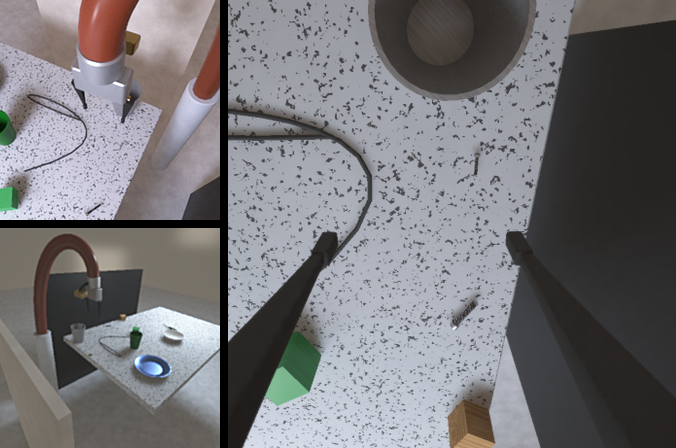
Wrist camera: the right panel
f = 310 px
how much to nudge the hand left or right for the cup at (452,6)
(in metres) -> Right 0.021 metres
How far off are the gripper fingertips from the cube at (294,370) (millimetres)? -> 259 millimetres
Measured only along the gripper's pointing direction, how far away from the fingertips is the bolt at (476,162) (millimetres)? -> 125 millimetres
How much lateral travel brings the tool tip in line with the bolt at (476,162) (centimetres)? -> Right 4.6 centimetres
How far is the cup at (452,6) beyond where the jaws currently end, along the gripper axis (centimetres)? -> 12.1 centimetres
